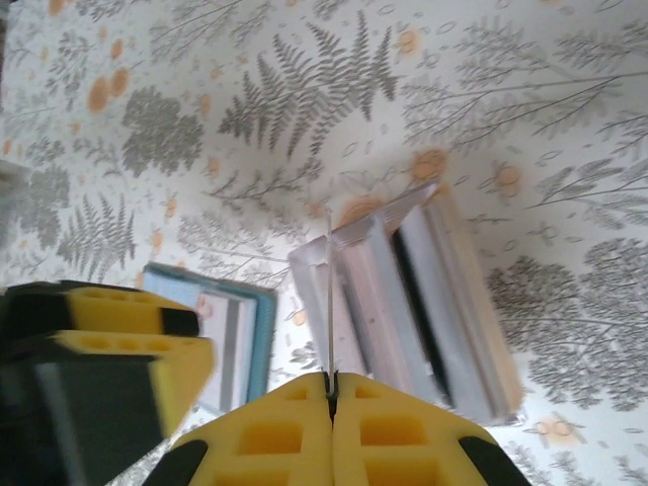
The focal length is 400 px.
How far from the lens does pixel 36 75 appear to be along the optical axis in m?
0.52

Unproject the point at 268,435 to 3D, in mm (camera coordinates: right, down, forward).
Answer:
(-11, 35, 71)

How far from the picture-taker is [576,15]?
19.8cm

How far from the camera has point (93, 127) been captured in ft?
1.43

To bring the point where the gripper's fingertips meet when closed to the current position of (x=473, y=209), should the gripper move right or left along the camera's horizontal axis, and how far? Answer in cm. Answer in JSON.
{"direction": "right", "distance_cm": 8.1}

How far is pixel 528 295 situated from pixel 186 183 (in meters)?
0.28

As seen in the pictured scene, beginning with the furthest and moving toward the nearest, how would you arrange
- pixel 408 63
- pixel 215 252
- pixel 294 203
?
pixel 215 252, pixel 294 203, pixel 408 63

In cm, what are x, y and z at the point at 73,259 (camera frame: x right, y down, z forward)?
(-28.9, 1.9, 44.6)

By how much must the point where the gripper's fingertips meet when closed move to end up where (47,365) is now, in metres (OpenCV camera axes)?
(-0.094, 0.005, 0.036)

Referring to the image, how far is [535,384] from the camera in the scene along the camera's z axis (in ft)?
0.66

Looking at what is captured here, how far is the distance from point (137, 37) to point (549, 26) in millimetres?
379

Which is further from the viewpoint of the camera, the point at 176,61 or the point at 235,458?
the point at 176,61

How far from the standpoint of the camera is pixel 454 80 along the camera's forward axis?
0.754 ft

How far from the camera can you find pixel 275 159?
0.976ft

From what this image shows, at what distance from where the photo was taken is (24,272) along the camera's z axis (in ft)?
1.68

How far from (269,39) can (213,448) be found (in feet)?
1.02

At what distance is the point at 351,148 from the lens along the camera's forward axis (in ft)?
0.86

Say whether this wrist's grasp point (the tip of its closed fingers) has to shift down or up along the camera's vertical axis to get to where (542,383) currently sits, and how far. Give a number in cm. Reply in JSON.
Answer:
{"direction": "down", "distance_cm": 3.6}

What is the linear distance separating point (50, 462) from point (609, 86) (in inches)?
11.44

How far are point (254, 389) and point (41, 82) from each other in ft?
1.64

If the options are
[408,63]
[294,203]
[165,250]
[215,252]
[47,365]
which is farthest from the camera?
[165,250]

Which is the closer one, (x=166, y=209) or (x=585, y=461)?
(x=585, y=461)

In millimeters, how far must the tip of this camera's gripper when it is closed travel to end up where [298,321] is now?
189

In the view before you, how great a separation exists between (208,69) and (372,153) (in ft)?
0.60

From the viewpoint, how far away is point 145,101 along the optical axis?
1.273 ft

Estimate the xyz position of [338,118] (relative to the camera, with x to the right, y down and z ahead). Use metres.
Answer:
(0.008, -0.085, 0.270)

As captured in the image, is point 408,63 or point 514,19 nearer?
point 514,19
